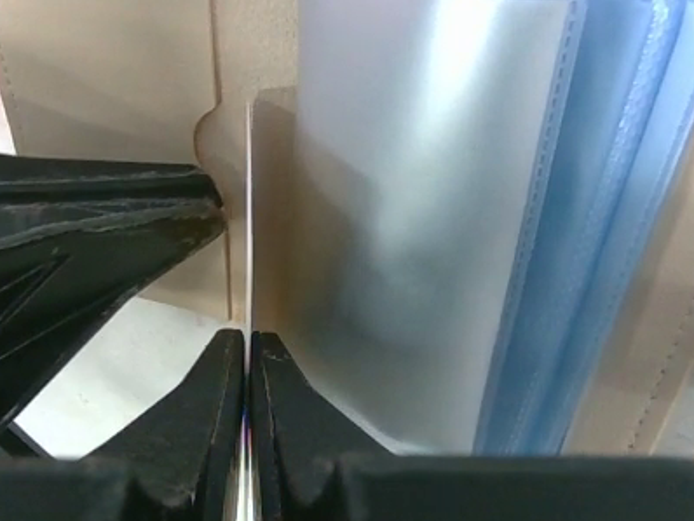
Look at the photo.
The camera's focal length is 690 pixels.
Query: Is the point at [115, 166] less than 29 centimetres away from where the picture was taken?
Result: Yes.
Query: 6.2 centimetres — is the point at [103, 176] closer than that to the camera?
Result: No.
Query: If you measured straight from the point at [557, 415] to the point at [553, 115] with a ruler, what would you get?
Result: Around 5.8 centimetres.
Query: How far is the point at [553, 115] from where the picture was taken?
Result: Around 9.9 centimetres.
Query: For this image, determine the depth of the point at [88, 192].
Result: Around 13.4 centimetres.
Query: Need the farther of the point at [557, 415] and the point at [382, 42] from the camera.
Result: The point at [557, 415].
Query: If you measured straight from the point at [115, 166] to the point at [88, 192] with a ruler, what would you get?
Result: Around 0.9 centimetres.
Query: What's the depth to the point at [438, 305]?
Result: Around 12.0 centimetres.
